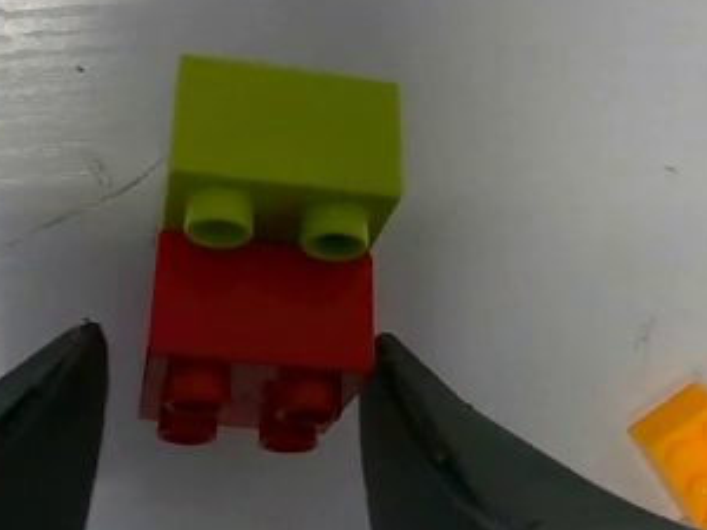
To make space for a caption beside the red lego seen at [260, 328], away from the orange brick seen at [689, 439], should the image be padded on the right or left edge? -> left
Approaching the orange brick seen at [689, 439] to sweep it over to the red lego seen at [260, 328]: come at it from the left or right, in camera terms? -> right
